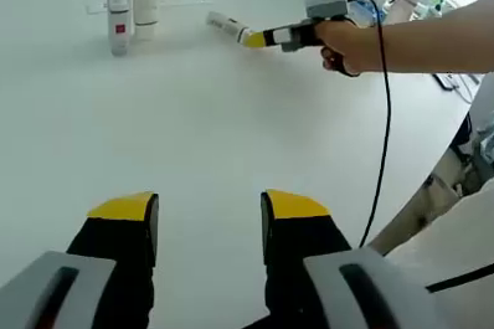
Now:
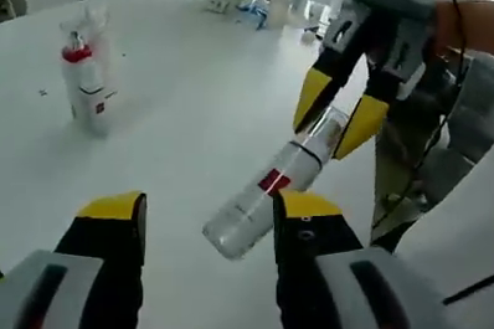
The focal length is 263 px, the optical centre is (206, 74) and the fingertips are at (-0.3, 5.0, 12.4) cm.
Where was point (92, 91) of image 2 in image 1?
[115, 10]
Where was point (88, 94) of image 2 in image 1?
[112, 13]
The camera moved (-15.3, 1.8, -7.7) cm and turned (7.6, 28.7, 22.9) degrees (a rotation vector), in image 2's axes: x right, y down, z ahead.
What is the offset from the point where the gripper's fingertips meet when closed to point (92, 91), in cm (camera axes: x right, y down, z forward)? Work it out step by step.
Same point in image 1: (115, 10)
Lens distortion: small
With the camera's turn undone = (115, 10) rotated by (-7.6, -28.7, -22.9) degrees = (-98, 117)
Shift in x = -98 - 92 = -190 px
Pixels from centre = -98 - 206 = -304 px
Depth = (focal length · move right - pixels from centre · move ahead) / shift = (263 · (-15.3) - (-304) · (-7.7)) / (-190) = (-4023.9 - 2340.8) / (-190) = -6364.7 / (-190) = 33.5 cm
Right of the camera ≈ -15.6 cm
Down from the camera ≈ 2.3 cm
Offset = (right, down, depth) - fingertips = (-15.6, 2.3, 33.5) - (-0.3, 5.0, 12.4) = (-15.3, -2.7, 21.1) cm
Between the fingers? no
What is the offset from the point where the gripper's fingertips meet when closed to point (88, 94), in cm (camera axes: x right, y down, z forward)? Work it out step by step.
Same point in image 1: (112, 13)
Lens distortion: small
With the camera's turn undone = (112, 13) rotated by (-7.6, -28.7, -22.9) degrees = (-102, 123)
Shift in x = -102 - 88 = -190 px
Pixels from centre = -102 - 206 = -308 px
Depth = (focal length · move right - pixels from centre · move ahead) / shift = (263 · (-15.3) - (-308) · (-7.7)) / (-190) = (-4023.9 - 2371.6) / (-190) = -6395.5 / (-190) = 33.7 cm
Right of the camera ≈ -16.2 cm
Down from the camera ≈ 2.9 cm
Offset = (right, down, depth) - fingertips = (-16.2, 2.9, 33.7) - (-0.3, 5.0, 12.4) = (-15.9, -2.1, 21.3) cm
Between the fingers? no
